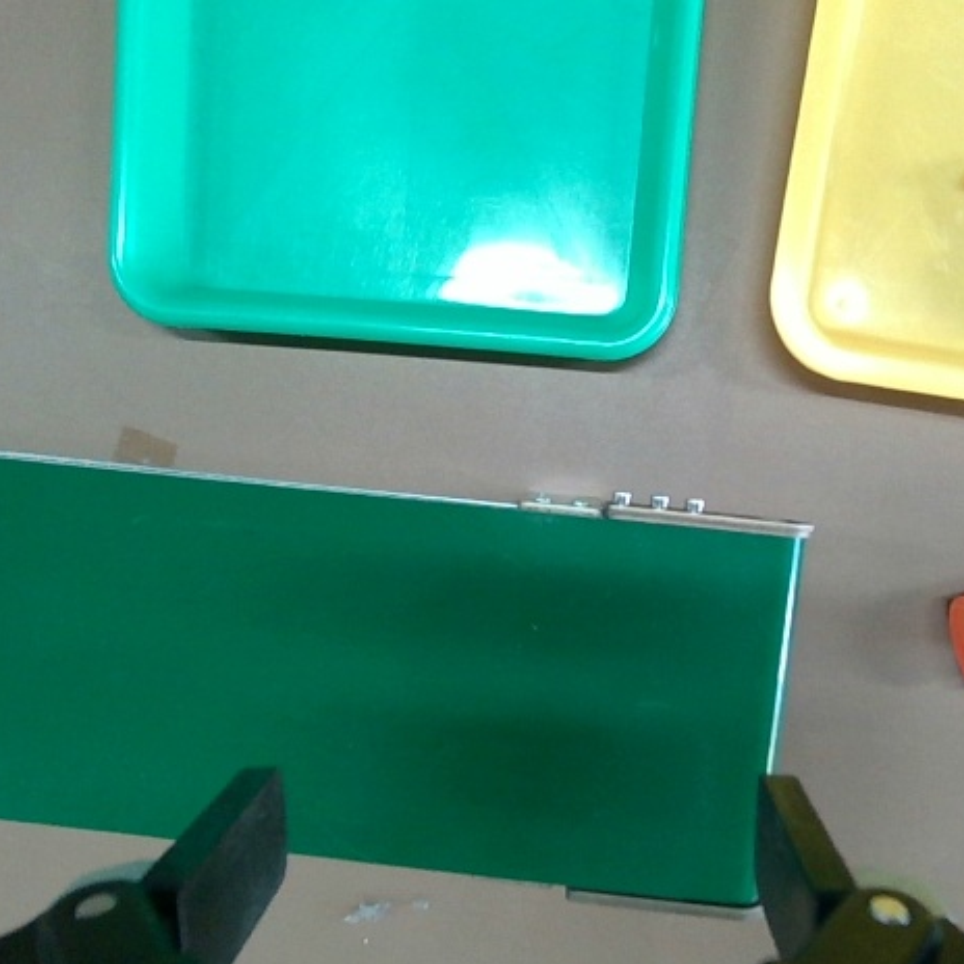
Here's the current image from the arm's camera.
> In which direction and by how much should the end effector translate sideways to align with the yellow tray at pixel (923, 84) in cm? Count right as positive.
16.6
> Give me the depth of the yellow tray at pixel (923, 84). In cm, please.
35.6
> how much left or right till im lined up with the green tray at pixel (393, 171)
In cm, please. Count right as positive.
-7.4
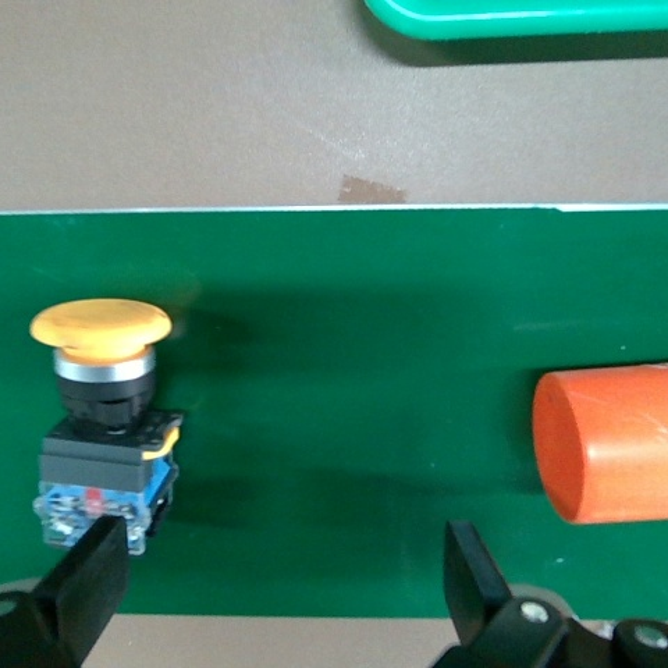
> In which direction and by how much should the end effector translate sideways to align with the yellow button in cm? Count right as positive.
-5.6
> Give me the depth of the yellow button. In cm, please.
15.8
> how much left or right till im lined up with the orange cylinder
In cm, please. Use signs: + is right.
10.2
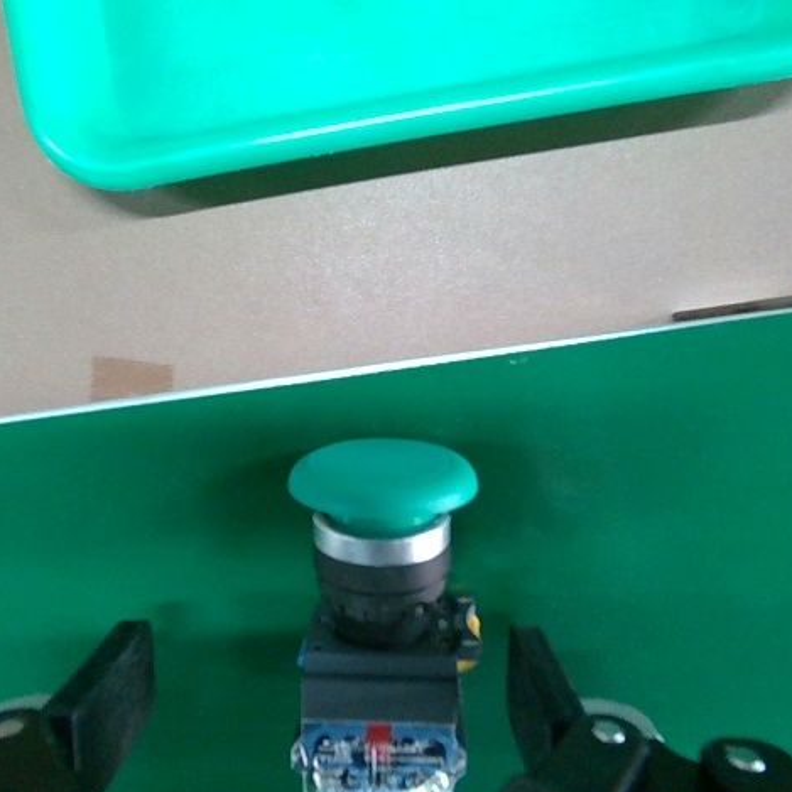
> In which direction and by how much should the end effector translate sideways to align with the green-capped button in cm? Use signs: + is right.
1.1
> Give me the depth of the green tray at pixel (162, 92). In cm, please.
21.8
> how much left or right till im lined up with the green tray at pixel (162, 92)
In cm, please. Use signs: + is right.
-6.1
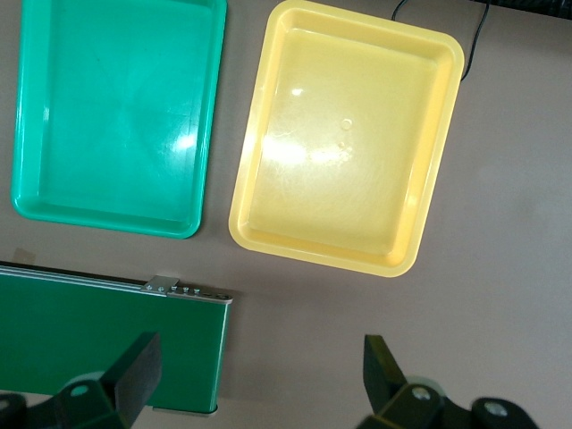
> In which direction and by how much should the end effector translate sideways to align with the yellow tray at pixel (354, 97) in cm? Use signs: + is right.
10.6
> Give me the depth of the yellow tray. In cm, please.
48.2
